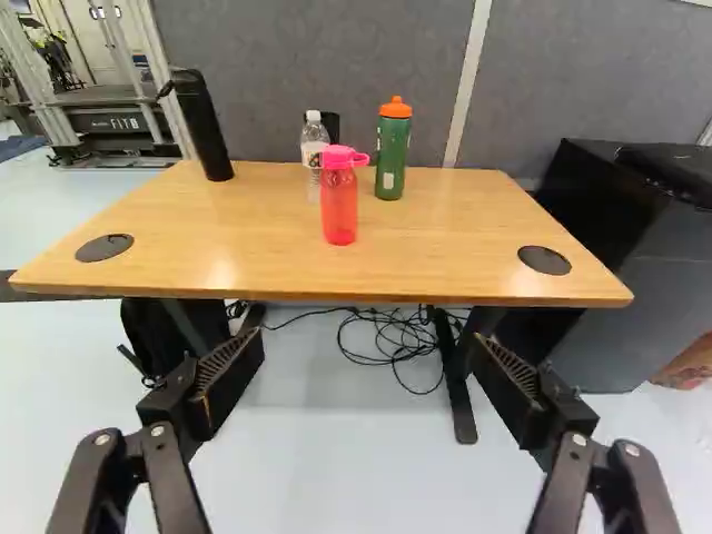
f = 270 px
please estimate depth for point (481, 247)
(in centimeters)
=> 53.0
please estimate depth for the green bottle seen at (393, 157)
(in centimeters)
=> 60.9
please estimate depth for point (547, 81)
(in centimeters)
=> 75.2
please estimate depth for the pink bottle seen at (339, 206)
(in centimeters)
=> 47.0
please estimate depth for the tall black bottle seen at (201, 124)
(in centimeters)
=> 64.3
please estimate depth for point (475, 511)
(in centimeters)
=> 72.5
